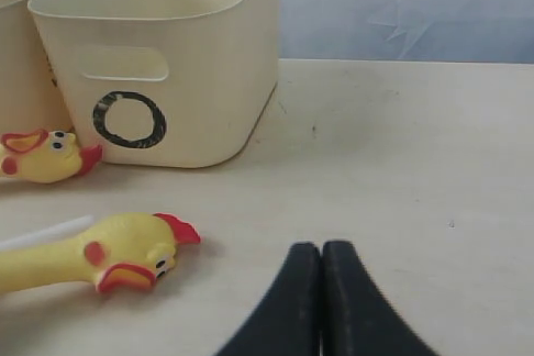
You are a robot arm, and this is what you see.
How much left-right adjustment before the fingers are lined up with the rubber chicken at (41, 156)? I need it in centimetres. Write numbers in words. Twenty-three centimetres to the left
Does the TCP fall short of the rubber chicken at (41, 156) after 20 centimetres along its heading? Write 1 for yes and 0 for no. 1
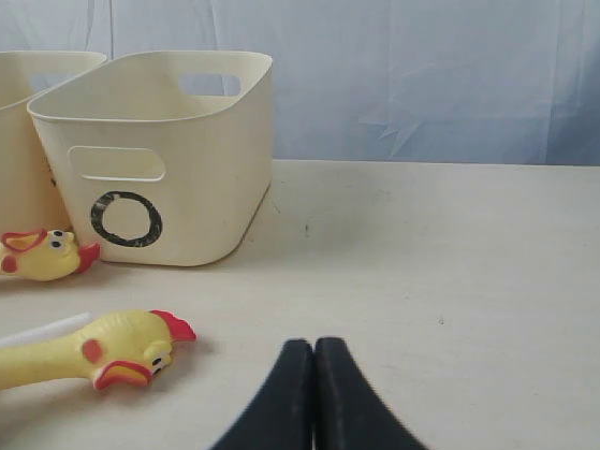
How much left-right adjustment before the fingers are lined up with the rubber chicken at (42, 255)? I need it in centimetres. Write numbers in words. Twenty-two centimetres to the left
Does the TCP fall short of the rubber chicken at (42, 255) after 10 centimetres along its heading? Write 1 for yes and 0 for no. 1
